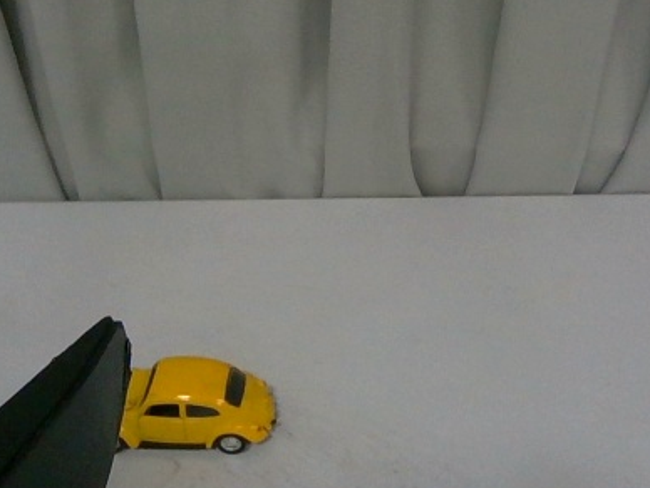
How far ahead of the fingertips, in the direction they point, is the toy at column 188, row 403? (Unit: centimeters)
About 17.3 centimeters.
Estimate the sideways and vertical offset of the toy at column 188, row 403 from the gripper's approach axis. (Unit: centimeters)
It's 7.6 centimeters left and 21.8 centimeters down in the gripper's frame.
